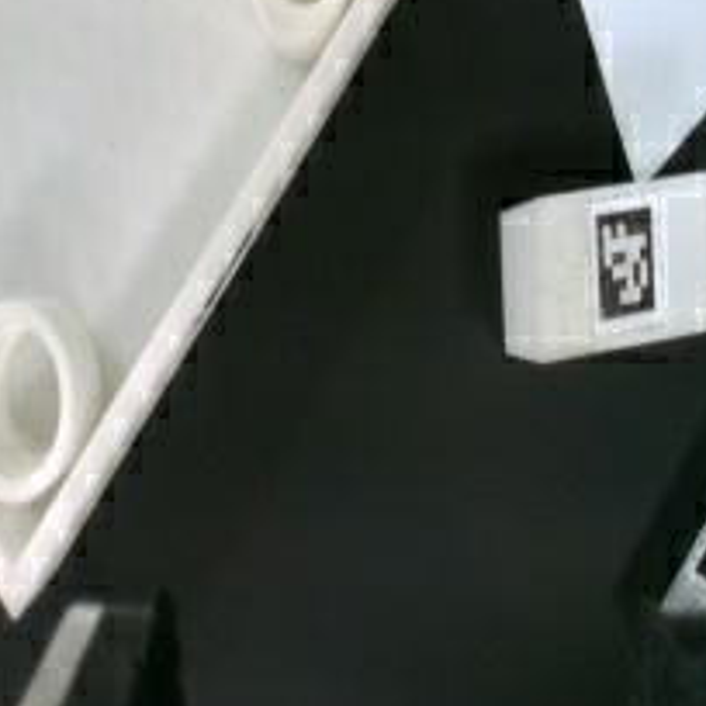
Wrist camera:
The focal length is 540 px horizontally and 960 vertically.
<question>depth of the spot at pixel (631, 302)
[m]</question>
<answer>0.182 metres</answer>
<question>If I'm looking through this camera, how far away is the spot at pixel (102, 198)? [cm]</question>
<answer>18.5 centimetres</answer>
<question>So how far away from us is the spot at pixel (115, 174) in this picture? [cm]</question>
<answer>18.5 centimetres</answer>
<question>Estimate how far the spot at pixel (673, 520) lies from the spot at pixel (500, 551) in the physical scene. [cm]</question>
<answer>7.4 centimetres</answer>
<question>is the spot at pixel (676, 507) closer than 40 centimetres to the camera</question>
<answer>yep</answer>
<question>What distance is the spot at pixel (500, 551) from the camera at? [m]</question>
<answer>0.209 metres</answer>
